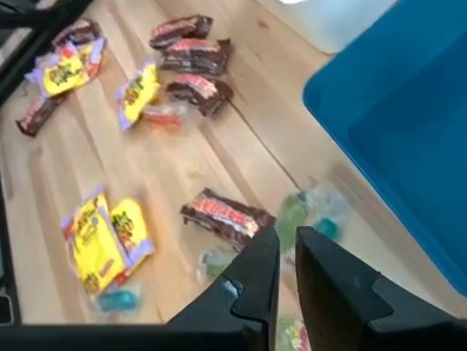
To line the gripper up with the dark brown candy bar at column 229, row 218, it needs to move 3.6 cm to the left.
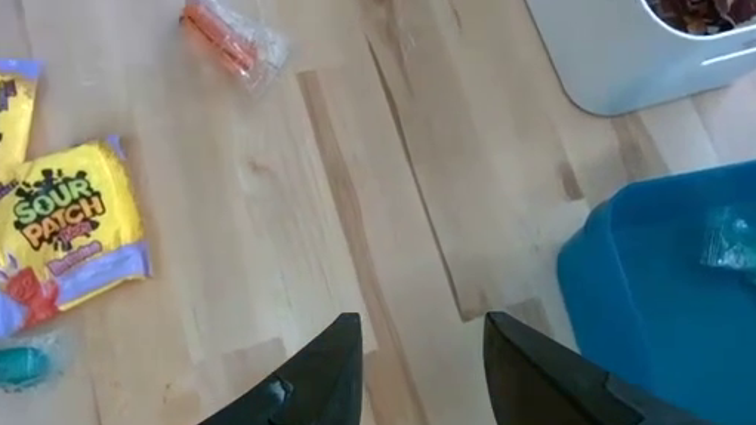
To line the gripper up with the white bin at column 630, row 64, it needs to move 10.1 cm to the right.
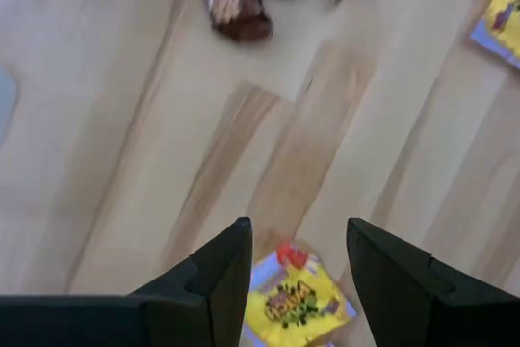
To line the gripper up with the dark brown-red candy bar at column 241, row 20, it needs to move 3.0 cm to the left.
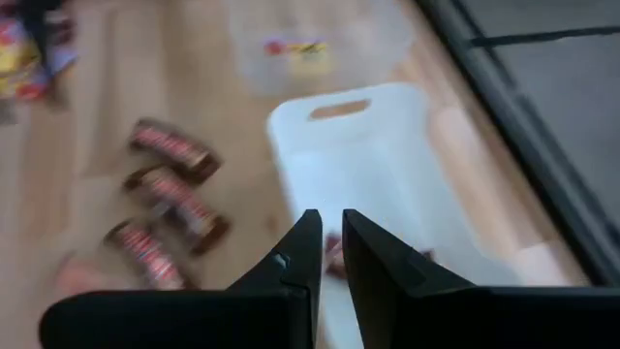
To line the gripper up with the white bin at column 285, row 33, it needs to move 4.2 cm to the left.
